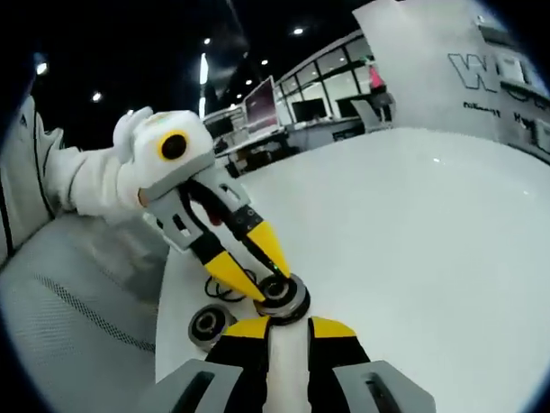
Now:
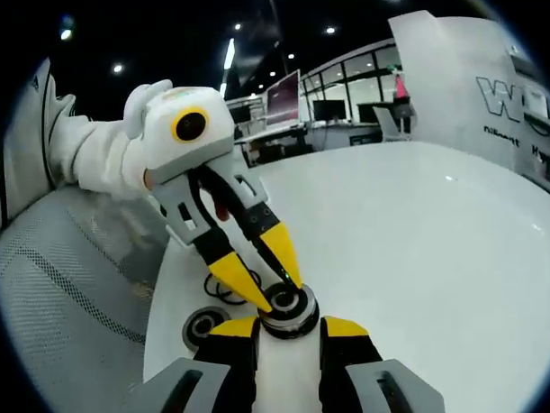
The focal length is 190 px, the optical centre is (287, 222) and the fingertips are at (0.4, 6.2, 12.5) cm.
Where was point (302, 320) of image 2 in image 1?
[293, 305]
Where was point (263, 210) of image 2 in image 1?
[247, 212]
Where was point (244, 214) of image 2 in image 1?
[231, 217]
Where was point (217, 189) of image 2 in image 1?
[206, 199]
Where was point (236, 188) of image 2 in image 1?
[221, 195]
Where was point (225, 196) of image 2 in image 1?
[214, 204]
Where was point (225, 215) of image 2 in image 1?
[218, 222]
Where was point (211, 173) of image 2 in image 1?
[198, 185]
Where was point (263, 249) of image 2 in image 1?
[251, 246]
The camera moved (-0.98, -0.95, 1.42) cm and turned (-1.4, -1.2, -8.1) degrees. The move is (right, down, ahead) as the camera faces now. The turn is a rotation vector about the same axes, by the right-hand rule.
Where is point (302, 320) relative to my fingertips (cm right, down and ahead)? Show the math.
Match in image 1: (293, 305)
Lens distortion: too large to triangulate
Estimated depth ≈ 11.3 cm
Right of the camera ≈ 0.9 cm
Down from the camera ≈ 6.4 cm
Offset = (right, down, depth) − fingertips = (0.9, 6.4, 11.3) − (0.4, 6.2, 12.5) = (0.5, 0.2, -1.2) cm
Would closing now pinch that exact spot? yes
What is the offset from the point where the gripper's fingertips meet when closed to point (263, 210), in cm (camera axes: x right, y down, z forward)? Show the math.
Match in image 1: (247, 212)
Lens distortion: small
With the camera's turn undone = (247, 212) rotated by (1.4, 1.2, 8.1) degrees = (253, 202)
Disparity in x = 253 − 263 = -10 px
Pixels from centre = 253 − 287 = -34 px
Depth = (focal length × move right − pixels from centre × move ahead) ÷ disparity = (190 × (-0.98) − (-34) × 1.42) ÷ (-10) = (-186.2 − (-48.28)) ÷ (-10) = -137.92 ÷ (-10) = 13.8 cm
Right of the camera = (x − centre x) × depth ÷ focal length = (263 − 287) × 13.8 ÷ 190 = -1.7 cm
Down from the camera = (y − centre y) × depth ÷ focal length = (210 − 222) × 13.8 ÷ 190 = -0.9 cm
Offset = (right, down, depth) − fingertips = (-1.7, -0.9, 13.8) − (0.4, 6.2, 12.5) = (-2.1, -7.1, 1.3) cm
Would closing now pinch that exact spot? no
